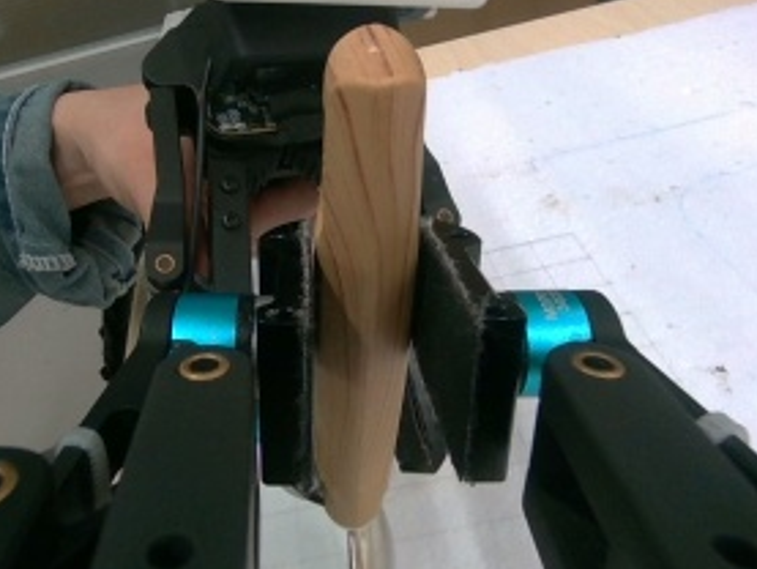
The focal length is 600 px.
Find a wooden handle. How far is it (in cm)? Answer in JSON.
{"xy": [373, 77], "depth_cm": 7.6}
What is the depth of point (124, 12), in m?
2.44
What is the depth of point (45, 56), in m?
2.52
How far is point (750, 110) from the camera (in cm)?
36.7
